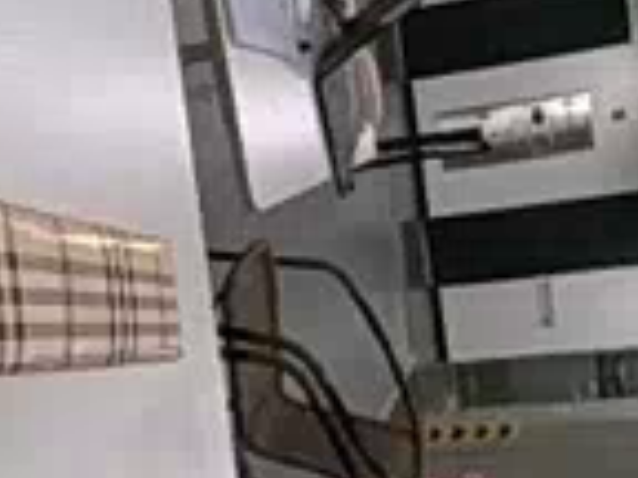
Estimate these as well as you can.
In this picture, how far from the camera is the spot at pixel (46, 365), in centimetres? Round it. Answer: Its depth is about 17 centimetres.
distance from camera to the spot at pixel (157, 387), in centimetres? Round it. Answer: The depth is 50 centimetres.
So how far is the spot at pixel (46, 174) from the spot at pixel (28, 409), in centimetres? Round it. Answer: About 10 centimetres apart.
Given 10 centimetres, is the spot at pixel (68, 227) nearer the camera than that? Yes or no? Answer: No
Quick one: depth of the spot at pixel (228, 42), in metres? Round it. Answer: Approximately 1.14 metres.
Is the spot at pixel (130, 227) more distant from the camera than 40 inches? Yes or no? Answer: No
